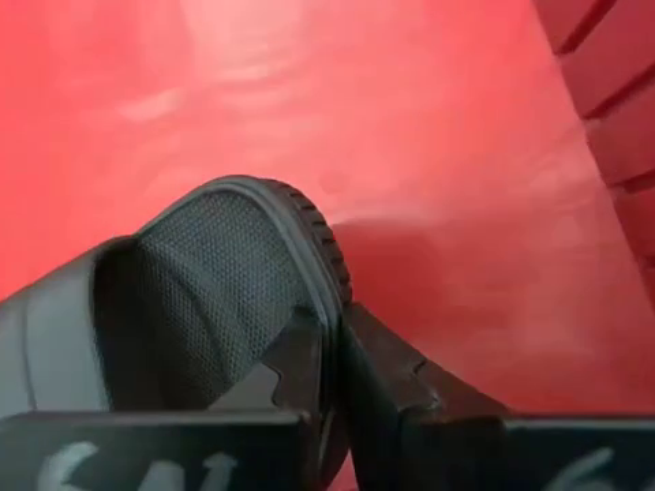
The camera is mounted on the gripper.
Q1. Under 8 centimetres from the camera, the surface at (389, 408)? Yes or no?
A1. Yes.

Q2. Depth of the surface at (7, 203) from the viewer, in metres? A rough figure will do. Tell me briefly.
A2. From the lens, the surface at (7, 203) is about 0.25 metres away.

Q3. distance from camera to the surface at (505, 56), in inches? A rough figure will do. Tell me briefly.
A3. The depth of the surface at (505, 56) is 8 inches.

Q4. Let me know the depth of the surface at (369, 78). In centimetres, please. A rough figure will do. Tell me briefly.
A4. The camera sees the surface at (369, 78) at a depth of 22 centimetres.

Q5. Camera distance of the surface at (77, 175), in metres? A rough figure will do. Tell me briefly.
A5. Seen from the camera, the surface at (77, 175) lies at a depth of 0.24 metres.

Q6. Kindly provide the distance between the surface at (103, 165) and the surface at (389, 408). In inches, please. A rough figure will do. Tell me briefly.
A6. The surface at (103, 165) and the surface at (389, 408) are 9 inches apart.

